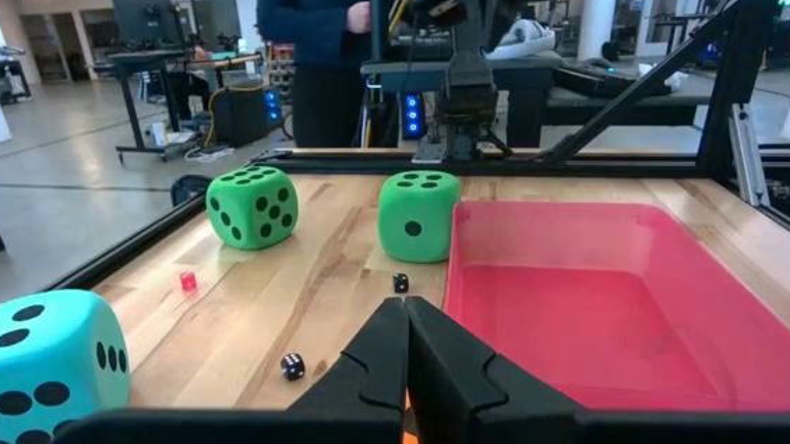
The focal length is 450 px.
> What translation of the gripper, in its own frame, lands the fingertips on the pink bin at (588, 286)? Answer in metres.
0.195 metres right; 0.132 metres down; 0.278 metres forward
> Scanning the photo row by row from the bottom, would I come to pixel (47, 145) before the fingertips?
No
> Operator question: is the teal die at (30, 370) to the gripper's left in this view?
Yes
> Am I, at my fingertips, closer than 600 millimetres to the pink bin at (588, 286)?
Yes
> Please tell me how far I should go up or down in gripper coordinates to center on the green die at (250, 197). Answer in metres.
0.076 metres down
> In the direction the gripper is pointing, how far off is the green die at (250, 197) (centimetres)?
38.4 centimetres
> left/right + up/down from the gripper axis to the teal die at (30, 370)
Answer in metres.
0.192 metres left; 0.097 metres down
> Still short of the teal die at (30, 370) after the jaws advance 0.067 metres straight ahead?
Yes
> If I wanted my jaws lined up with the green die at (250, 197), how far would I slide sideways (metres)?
0.137 metres left
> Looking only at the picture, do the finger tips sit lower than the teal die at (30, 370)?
No
